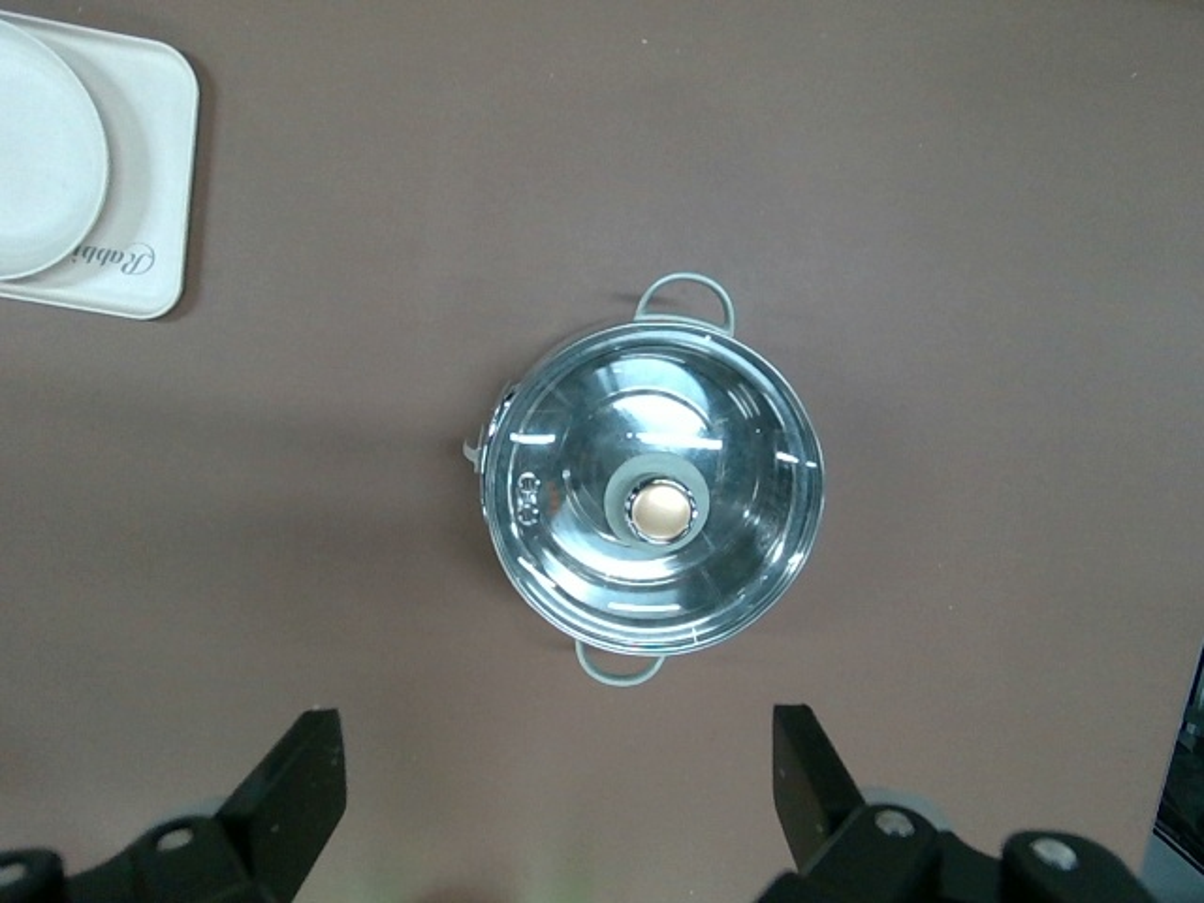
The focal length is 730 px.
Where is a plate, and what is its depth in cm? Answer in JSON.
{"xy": [40, 151], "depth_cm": 59.2}
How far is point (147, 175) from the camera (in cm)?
59.6
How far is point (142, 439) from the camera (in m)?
0.63
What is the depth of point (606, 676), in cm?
64.9
